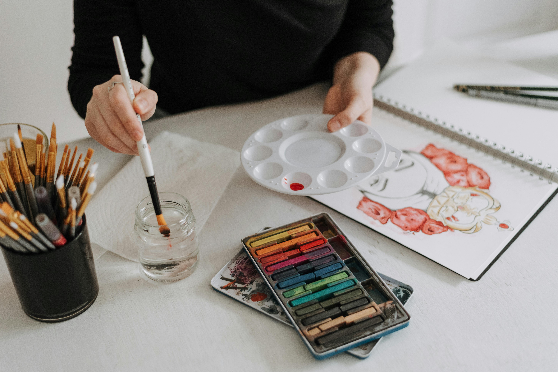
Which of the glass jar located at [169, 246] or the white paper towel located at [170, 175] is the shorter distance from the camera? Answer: glass jar
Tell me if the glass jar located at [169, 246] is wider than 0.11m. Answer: no
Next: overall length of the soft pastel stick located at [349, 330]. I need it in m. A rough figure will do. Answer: 0.06
